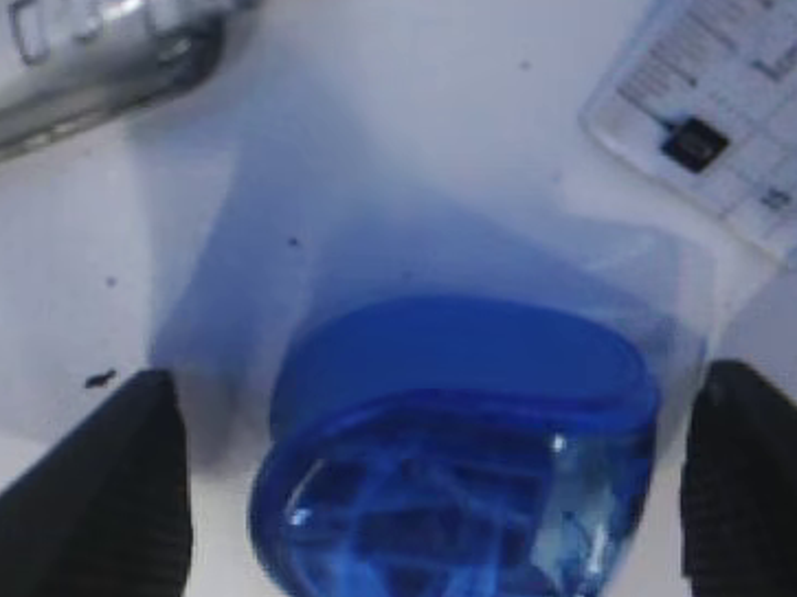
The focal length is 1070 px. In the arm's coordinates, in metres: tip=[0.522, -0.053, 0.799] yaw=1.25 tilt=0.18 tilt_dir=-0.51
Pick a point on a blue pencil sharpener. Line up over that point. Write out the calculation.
Blue pencil sharpener: pixel (448, 501)
Where the gripper would land: (431, 397)
Offset right in the image ≈ 0.002 m
Offset up in the image ≈ 0.003 m
Image right, in the arm's axes = (cos(yaw), sin(yaw)) = (cos(1.25), sin(1.25)) = (0.315, 0.949)
Image up, in the arm's axes = (-sin(yaw), cos(yaw)) = (-0.949, 0.315)
Move = offset right × image right + offset up × image up = 0.002 × (0.315, 0.949) + 0.003 × (-0.949, 0.315) = (-0.002, 0.003) m
Goal = tip + move = (0.522, -0.053) + (-0.002, 0.003) = (0.520, -0.050) m
Distance to move = √((-0.002)² + 0.003²) = 0.004 m
Lined up before moving (within 0.02 m)? 0.004 < 0.02, so yes
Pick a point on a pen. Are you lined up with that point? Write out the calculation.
Pen: pixel (45, 71)
Where the gripper would land: (431, 397)
Offset right in the image ≈ -0.033 m
Offset up in the image ≈ 0.044 m
Image right, in the arm's axes = (cos(yaw), sin(yaw)) = (cos(1.25), sin(1.25)) = (0.315, 0.949)
Image up, in the arm's axes = (-sin(yaw), cos(yaw)) = (-0.949, 0.315)
Move = offset right × image right + offset up × image up = -0.033 × (0.315, 0.949) + 0.044 × (-0.949, 0.315) = (-0.052, -0.017) m
Goal = tip + move = (0.522, -0.053) + (-0.052, -0.017) = (0.470, -0.070) m
Distance to move = √((-0.052)² + (-0.017)²) = 0.055 m
Lined up (within 0.02 m)? 0.055 ≥ 0.02, so no
